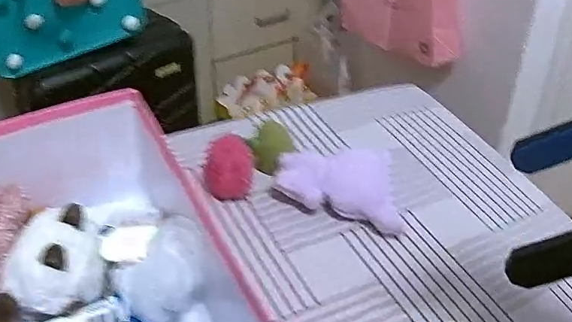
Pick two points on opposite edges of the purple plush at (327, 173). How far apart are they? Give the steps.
Physical size ≈ 10.3 cm
Edges: (280, 159), (391, 194)
Apparent size = √((391 - 280)² + (194 - 159)²) = 116 px
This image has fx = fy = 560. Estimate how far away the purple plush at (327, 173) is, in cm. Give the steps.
Depth = focal length · physical size / apparent size = 560 · 10.3 / 116 = 49.7 cm
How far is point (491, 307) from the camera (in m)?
0.417
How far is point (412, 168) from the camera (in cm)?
54.7
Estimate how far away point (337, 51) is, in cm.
140.0
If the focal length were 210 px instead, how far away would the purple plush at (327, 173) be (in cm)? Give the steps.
Depth = focal length · physical size / apparent size = 210 · 10.3 / 116 = 18.6 cm
